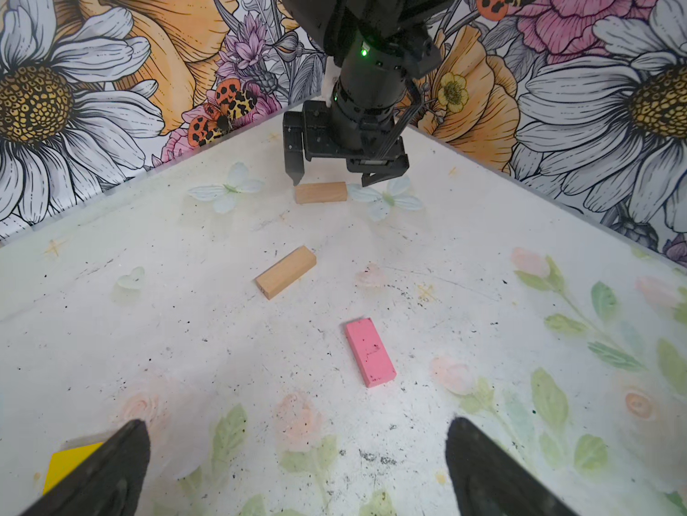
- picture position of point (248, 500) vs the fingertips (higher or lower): lower
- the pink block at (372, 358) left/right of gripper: right
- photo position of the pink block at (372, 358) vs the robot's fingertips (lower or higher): higher
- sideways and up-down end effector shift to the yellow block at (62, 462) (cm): left 20, down 17
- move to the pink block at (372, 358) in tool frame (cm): right 7, down 13, forward 17
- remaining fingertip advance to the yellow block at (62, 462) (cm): 10
